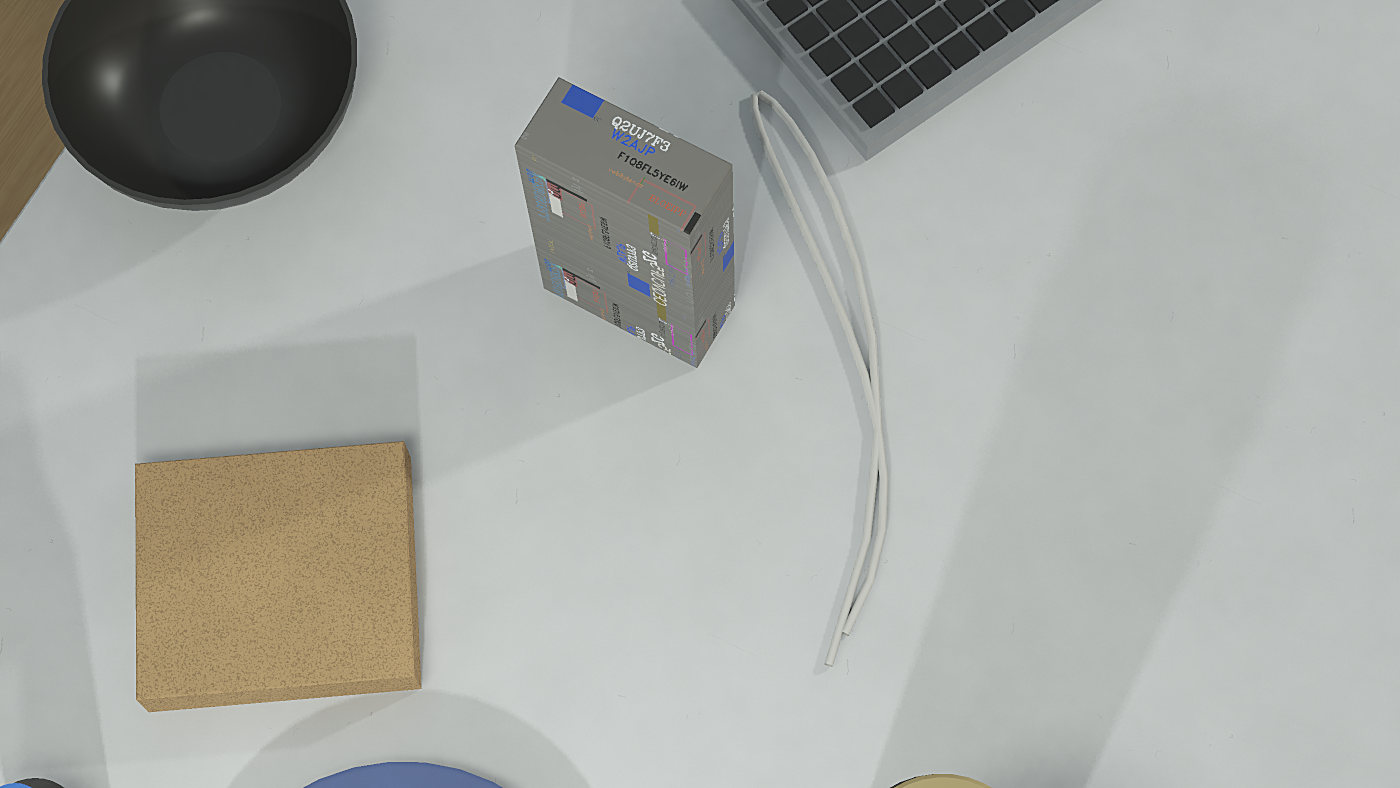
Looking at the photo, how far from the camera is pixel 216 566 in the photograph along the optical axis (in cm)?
122.0

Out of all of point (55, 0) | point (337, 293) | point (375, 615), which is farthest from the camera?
point (55, 0)

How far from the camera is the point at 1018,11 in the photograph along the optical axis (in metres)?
1.33

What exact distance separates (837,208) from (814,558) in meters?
0.19

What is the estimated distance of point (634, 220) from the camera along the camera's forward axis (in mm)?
1138

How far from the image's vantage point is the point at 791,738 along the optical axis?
3.983 ft

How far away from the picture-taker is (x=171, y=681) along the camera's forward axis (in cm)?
120.0

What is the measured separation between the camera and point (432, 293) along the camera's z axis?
1298 mm

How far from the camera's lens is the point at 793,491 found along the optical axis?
1257mm

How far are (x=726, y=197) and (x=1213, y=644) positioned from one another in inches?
13.06

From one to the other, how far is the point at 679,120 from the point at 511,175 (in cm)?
9.5

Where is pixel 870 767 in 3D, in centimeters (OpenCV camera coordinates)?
(8.3, 18.2, 120.8)

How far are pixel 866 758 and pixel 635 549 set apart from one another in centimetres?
15.6

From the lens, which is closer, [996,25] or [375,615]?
[375,615]

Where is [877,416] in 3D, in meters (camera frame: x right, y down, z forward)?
(0.090, 0.011, 1.265)

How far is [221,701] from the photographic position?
121.5cm
